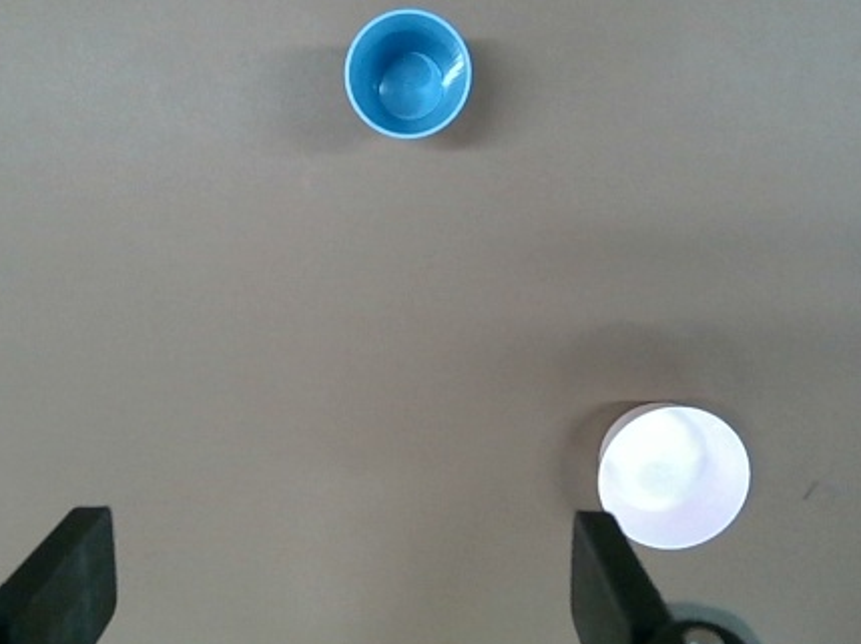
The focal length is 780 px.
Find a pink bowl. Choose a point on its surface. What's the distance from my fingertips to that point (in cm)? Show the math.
Where the fingertips would meet: at (342, 557), depth ≈ 16.4 cm
Pink bowl: at (673, 476), depth ≈ 65.0 cm
Forward = object depth - fingertip depth = 65.0 - 16.4 = 48.6 cm
Right of the fingertips ≈ 24.7 cm
Down from the fingertips ≈ 11.6 cm
Straight-line distance = √(forward² + right² + down²) = √(48.6² + 24.7² + 11.6²) = 55.7 cm
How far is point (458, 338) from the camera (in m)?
0.65
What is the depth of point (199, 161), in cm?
62.7
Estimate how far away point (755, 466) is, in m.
0.66
